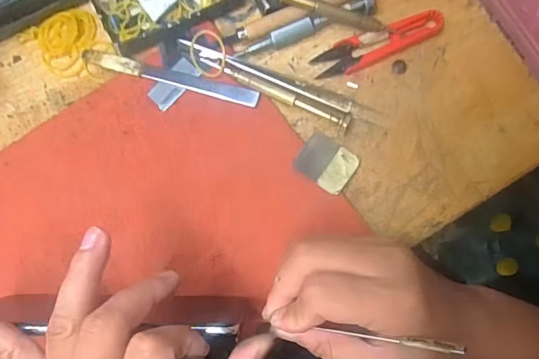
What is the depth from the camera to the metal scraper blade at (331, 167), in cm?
32.2
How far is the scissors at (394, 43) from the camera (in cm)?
33.3
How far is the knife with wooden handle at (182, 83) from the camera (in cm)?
32.1
